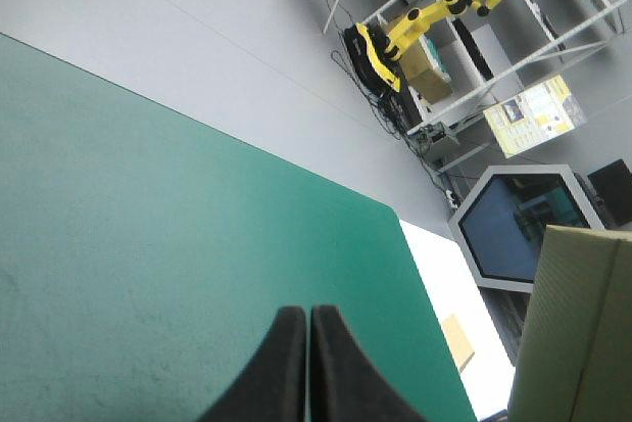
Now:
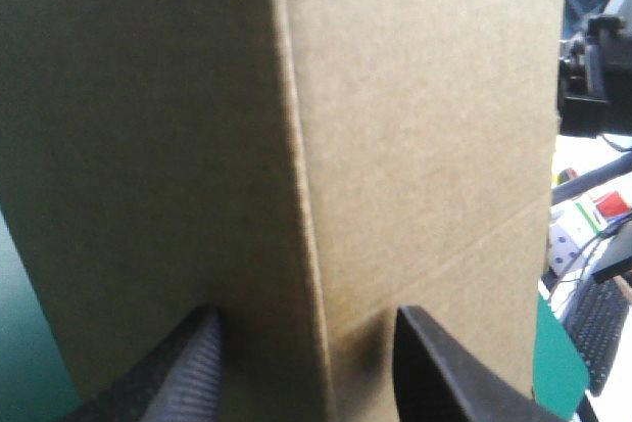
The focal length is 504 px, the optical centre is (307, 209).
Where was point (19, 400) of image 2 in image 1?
out of view
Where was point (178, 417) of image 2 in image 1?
on the gripper
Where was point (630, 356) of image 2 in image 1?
out of view
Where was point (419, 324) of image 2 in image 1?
on the gripper
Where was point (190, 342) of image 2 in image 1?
on the gripper
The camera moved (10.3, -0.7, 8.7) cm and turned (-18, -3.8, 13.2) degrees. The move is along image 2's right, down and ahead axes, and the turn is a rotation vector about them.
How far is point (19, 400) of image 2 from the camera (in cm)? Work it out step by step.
Same point in image 1: out of view, so can't triangulate
Depth ~ 31.5 cm
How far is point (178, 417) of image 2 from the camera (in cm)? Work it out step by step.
Same point in image 1: it moves with the camera, so can't triangulate
Depth ~ 8.5 cm
